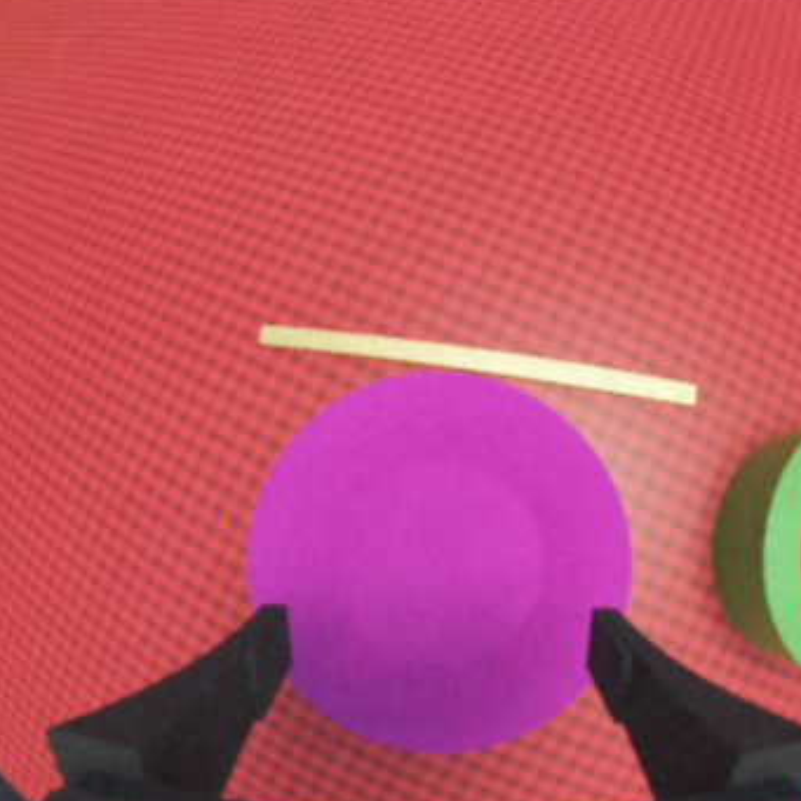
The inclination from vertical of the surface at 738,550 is 0 deg.
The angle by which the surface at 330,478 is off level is 27 deg.
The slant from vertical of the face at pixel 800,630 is 90 deg.
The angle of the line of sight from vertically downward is 14 deg.
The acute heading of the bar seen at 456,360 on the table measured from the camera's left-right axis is 10 deg.
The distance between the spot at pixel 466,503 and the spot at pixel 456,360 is 6 centimeters.
